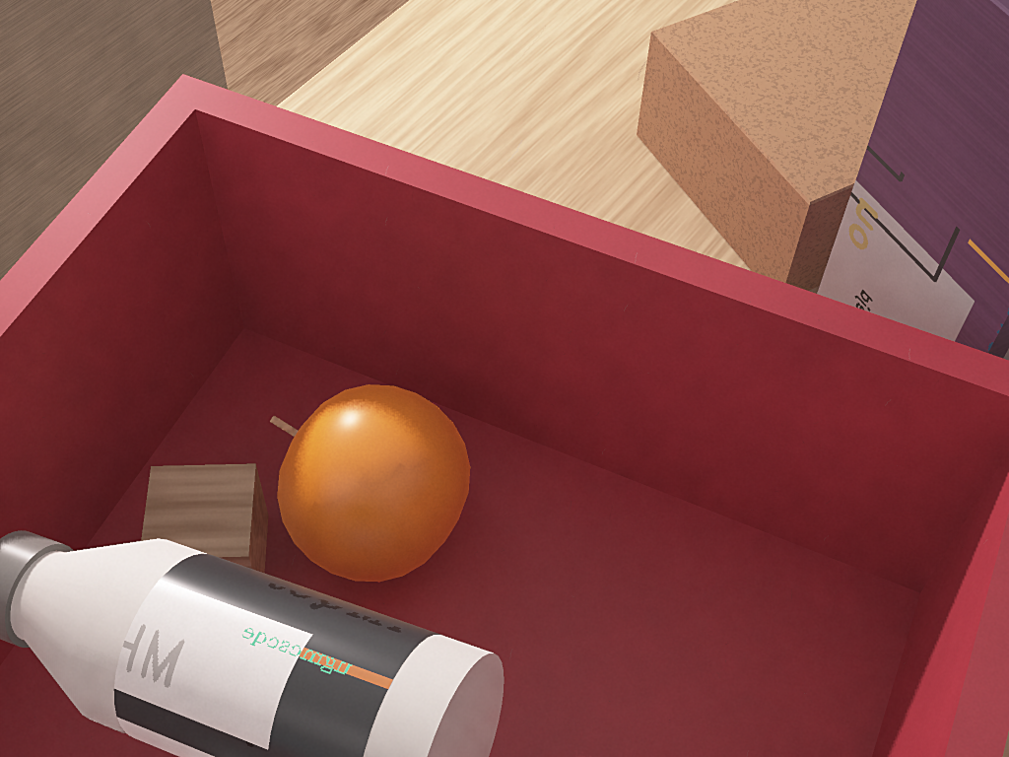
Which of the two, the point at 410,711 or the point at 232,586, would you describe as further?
the point at 232,586

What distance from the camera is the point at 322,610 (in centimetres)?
33.2

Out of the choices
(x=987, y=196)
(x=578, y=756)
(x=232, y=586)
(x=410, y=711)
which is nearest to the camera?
(x=410, y=711)

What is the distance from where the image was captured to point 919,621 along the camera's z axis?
1.448 ft

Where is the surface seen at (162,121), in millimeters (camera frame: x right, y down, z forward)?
(-111, -83, 429)

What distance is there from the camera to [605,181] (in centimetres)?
58.3

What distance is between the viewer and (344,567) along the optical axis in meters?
0.431

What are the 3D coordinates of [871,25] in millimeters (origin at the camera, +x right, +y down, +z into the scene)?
(154, -148, 556)

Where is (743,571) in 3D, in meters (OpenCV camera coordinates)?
(0.085, 0.068, 0.471)

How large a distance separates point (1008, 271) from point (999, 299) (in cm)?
1.1

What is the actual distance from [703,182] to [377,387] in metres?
0.194

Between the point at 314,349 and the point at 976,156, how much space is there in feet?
0.851

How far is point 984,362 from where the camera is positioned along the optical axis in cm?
38.0

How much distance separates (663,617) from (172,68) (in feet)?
2.490

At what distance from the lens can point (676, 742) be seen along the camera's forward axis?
43.4cm

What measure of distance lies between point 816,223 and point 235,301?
0.741ft

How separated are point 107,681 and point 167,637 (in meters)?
0.020

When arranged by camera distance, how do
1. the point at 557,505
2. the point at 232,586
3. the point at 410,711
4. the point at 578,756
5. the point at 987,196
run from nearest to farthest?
the point at 410,711 < the point at 232,586 < the point at 987,196 < the point at 578,756 < the point at 557,505

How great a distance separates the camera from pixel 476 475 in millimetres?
491

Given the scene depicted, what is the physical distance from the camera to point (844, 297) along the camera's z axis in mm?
450

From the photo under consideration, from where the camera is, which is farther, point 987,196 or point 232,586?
point 987,196

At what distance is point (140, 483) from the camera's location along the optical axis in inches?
19.12
